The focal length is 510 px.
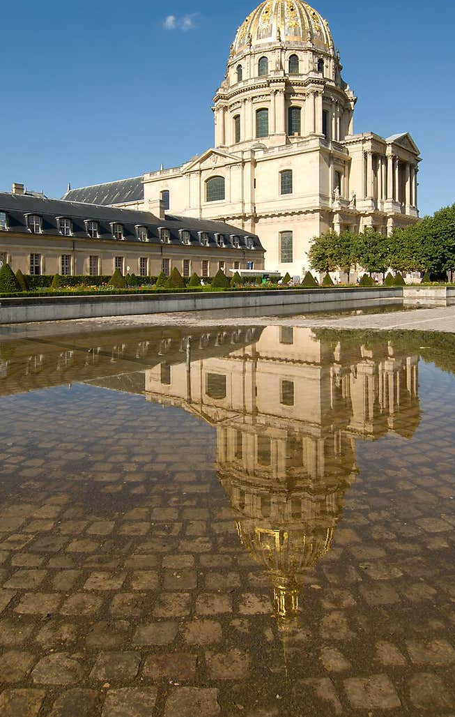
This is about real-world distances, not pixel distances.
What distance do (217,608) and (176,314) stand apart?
2313 centimetres

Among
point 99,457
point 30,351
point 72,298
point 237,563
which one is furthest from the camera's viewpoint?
point 72,298

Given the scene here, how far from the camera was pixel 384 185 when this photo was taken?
236 ft

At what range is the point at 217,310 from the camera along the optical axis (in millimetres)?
28616

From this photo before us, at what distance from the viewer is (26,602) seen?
308cm

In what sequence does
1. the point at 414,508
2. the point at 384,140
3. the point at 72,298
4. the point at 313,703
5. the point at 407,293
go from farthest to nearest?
the point at 384,140 → the point at 407,293 → the point at 72,298 → the point at 414,508 → the point at 313,703

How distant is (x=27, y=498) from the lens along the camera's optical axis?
444 centimetres

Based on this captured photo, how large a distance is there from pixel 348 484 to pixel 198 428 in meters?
2.18

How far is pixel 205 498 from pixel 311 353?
8.58 m

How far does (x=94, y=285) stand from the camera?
4139 centimetres

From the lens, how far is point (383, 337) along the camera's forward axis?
52.0 feet

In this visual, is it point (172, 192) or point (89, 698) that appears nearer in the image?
point (89, 698)

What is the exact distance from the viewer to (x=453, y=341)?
50.4ft

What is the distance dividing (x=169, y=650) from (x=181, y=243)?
51.4m

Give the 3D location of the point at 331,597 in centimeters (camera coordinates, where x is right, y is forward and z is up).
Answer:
(61, 311, -138)

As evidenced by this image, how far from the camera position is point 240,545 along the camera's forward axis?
368cm

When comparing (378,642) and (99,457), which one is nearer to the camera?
(378,642)

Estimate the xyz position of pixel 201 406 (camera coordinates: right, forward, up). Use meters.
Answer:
(-0.37, 7.37, -0.66)

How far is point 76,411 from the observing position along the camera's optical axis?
7.13 m

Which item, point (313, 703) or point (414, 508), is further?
point (414, 508)

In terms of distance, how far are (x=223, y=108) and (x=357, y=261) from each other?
128ft

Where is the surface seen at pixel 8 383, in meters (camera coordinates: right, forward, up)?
(-3.87, 9.11, -0.41)

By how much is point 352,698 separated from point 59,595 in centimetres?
173
